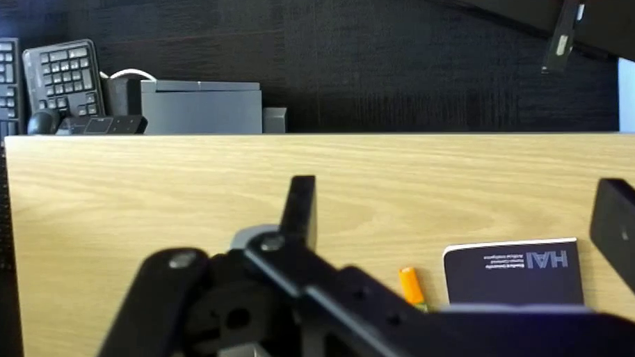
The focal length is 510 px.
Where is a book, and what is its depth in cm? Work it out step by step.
Location: (512, 275)
Opposite edges: (446, 279), (580, 271)
Size in the image = sqrt((580 - 446)**2 + (279 - 271)**2) = 134 px
Real size ~ 13.5 cm
Depth = focal length * real size / size in the image = 510 * 13.5 / 134 = 51.4 cm
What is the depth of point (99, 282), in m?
0.664
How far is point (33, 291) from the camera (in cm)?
69.3
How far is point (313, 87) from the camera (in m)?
1.437
